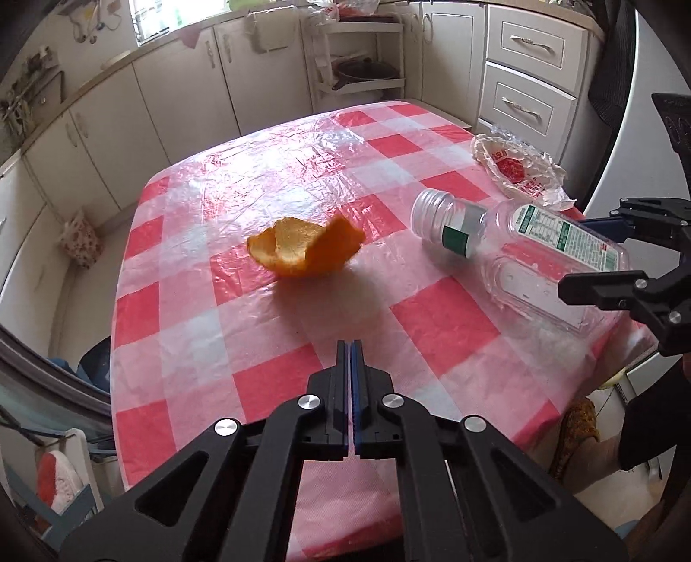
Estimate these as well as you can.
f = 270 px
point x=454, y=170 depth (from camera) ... 10.5 inches
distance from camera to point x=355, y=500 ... 3.9 inches
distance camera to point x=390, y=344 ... 6.1 inches
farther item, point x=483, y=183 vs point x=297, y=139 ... point x=297, y=139
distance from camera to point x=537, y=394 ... 4.7 inches
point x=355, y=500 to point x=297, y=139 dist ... 15.6 inches
